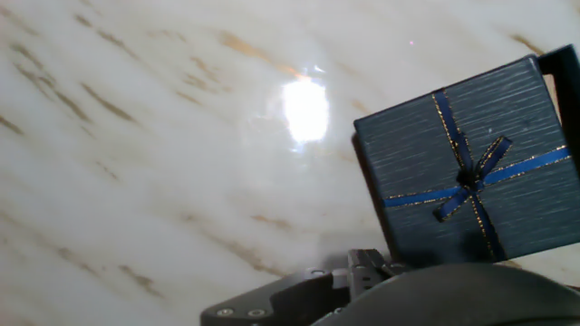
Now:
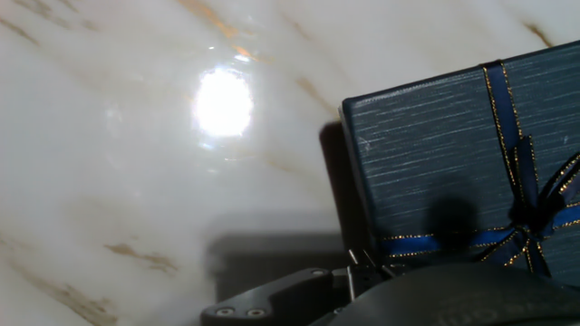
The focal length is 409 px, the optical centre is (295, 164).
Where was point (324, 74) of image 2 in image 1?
[369, 96]
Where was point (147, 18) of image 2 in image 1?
[257, 80]
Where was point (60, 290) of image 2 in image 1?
[228, 243]
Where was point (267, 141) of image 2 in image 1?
[337, 143]
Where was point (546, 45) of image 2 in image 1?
[530, 49]
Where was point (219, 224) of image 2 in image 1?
[313, 198]
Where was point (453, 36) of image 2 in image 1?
[456, 55]
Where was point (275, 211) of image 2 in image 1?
[346, 187]
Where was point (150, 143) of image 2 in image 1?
[267, 153]
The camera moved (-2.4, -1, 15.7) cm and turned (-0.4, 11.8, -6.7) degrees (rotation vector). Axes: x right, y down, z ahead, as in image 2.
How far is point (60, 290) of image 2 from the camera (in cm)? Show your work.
Same point in image 1: (228, 243)
Lens distortion: small
With the camera's turn undone = (228, 243) rotated by (0.4, -11.8, 6.7) degrees = (128, 231)
Disparity in x = 128 - 60 = 68 px
Pixels from centre = 128 - 295 = -167 px
Depth = (focal length * move right - pixels from centre * move ahead) / disparity = (409 * (-2.4) - (-167) * 15.7) / 68 = (-981.6 - (-2621.9)) / 68 = 1640.3 / 68 = 24.1 cm
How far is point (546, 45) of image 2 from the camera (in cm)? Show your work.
Same point in image 1: (530, 49)
Lens distortion: small
With the camera's turn undone = (530, 49) rotated by (0.4, -11.8, 6.7) degrees = (439, 78)
Disparity in x = 439 - 546 = -107 px
Pixels from centre = 439 - 295 = 144 px
Depth = (focal length * move right - pixels from centre * move ahead) / disparity = (409 * (-2.4) - 144 * 15.7) / (-107) = (-981.6 - 2260.8) / (-107) = -3242.4 / (-107) = 30.3 cm
